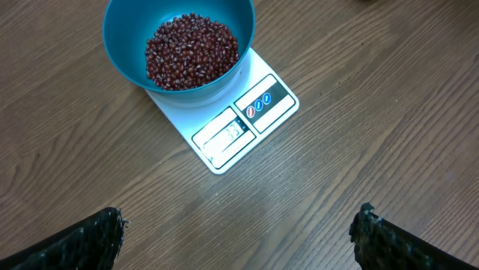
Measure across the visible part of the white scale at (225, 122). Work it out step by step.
True size ≈ 15.2 cm
Edges: (182, 134), (266, 64)
Size in pixels = sqrt((266 - 182)^2 + (134 - 64)^2) = 109 px
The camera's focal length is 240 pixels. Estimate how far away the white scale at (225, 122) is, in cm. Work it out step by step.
Depth = focal length * true size / size in pixels = 240 * 15.2 / 109 = 33.5 cm
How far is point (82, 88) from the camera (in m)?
0.365
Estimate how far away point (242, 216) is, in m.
0.318
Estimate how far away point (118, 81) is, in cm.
36.6
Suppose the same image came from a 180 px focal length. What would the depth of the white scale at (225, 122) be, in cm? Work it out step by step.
Depth = focal length * true size / size in pixels = 180 * 15.2 / 109 = 25.1 cm
